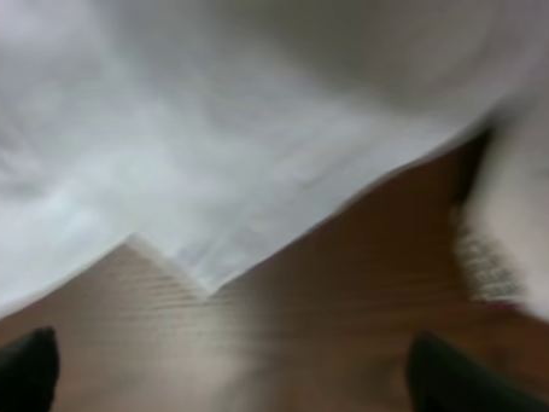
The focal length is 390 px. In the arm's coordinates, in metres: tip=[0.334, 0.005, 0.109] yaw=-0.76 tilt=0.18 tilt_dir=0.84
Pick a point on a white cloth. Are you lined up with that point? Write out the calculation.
White cloth: at (75, 125)
Going straight down, the gripper lands at: (233, 224)
Error right in the picture ~ -0.081 m
Error up in the picture ~ 0.052 m
Picture right, in the arm's axes = (cos(yaw), sin(yaw)) = (cos(-0.76), sin(-0.76)) = (0.725, -0.689)
Picture up, in the arm's axes = (-sin(yaw), cos(yaw)) = (0.689, 0.725)
Move = error right * picture right + error up * picture up = -0.081 * (0.725, -0.689) + 0.052 * (0.689, 0.725) = (-0.023, 0.094) m
New position = tip + move = (0.334, 0.005) + (-0.023, 0.094) = (0.311, 0.099) m
Distance to move = sqrt((-0.023)**2 + 0.094**2) = 0.097 m
Lined up (within 0.02 m)? 0.097 >= 0.02, so no
